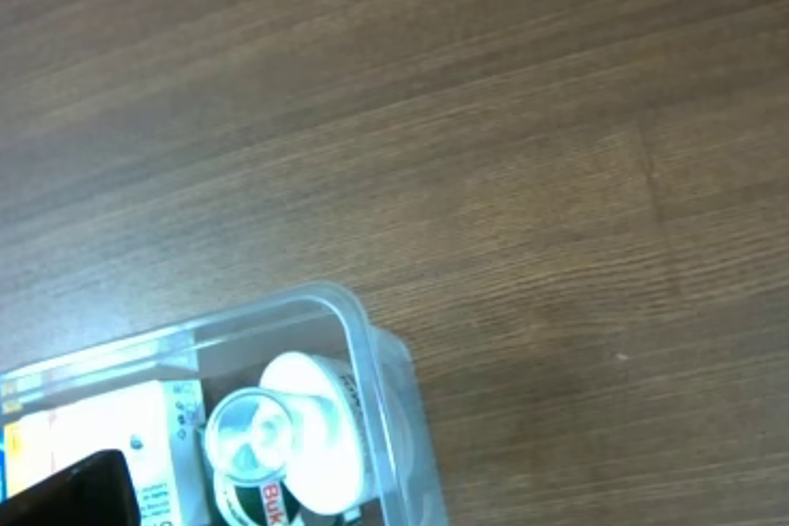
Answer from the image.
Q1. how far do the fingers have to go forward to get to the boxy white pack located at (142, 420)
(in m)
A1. 0.185 metres

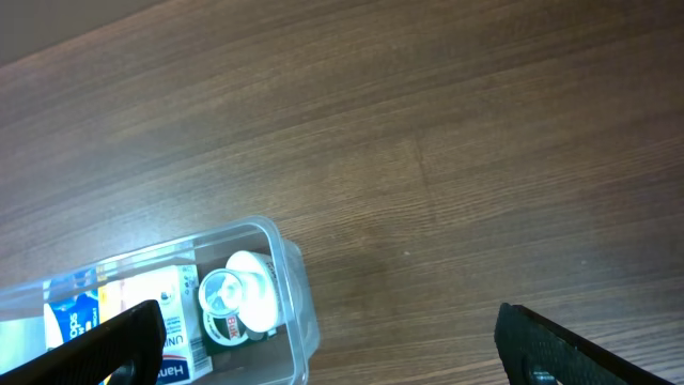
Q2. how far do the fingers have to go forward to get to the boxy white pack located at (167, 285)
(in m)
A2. 0.185 metres

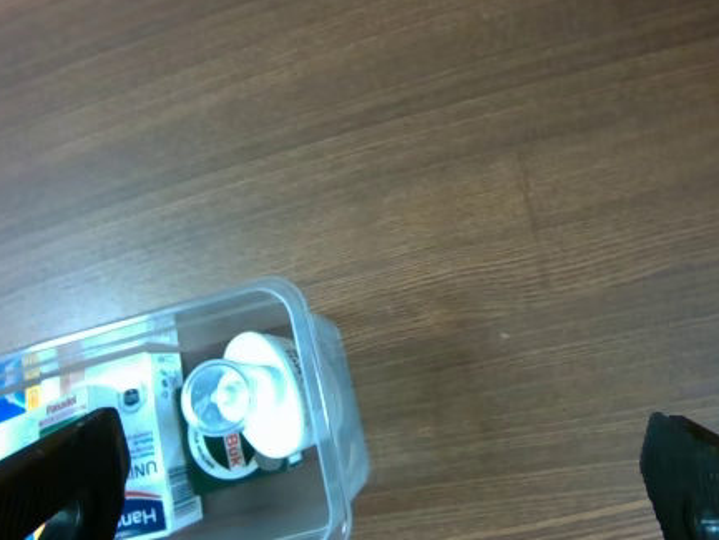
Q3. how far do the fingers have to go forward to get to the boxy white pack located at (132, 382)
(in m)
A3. 0.186 metres

